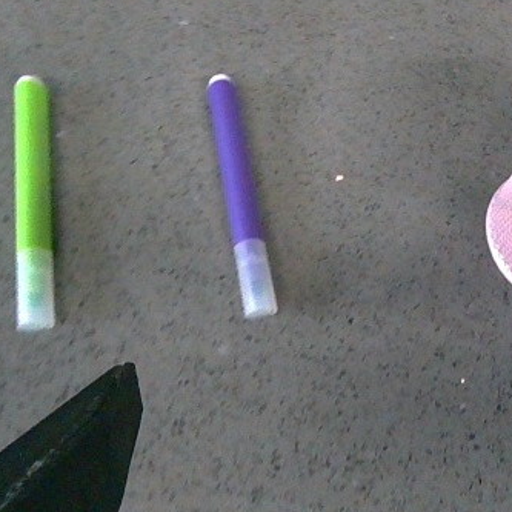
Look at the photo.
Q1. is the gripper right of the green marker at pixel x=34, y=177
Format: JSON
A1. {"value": true}

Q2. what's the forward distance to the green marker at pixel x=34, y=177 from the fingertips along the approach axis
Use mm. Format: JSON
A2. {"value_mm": 198}

